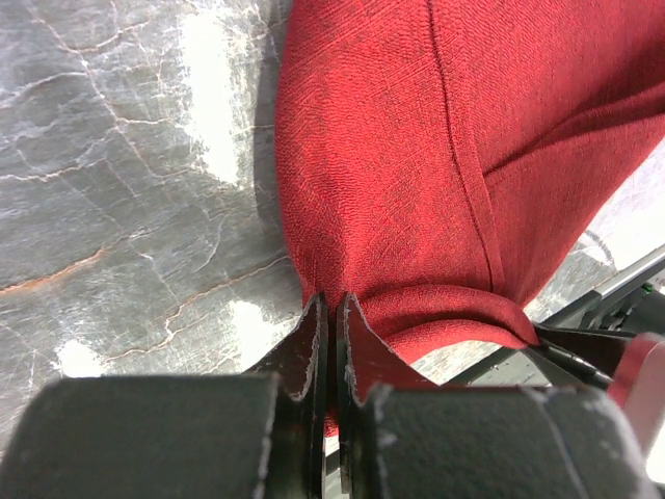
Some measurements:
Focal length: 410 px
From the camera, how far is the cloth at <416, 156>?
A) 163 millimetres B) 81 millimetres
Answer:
A) 163 millimetres
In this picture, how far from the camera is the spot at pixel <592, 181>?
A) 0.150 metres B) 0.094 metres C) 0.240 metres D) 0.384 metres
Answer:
C) 0.240 metres
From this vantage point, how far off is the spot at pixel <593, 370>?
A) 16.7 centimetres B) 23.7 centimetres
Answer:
B) 23.7 centimetres
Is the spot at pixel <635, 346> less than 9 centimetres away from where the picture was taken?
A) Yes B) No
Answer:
B) No
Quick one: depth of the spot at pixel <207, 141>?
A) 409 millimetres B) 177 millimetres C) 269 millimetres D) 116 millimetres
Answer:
D) 116 millimetres
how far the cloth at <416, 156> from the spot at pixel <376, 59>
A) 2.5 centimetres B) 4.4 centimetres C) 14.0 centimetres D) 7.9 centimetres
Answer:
B) 4.4 centimetres
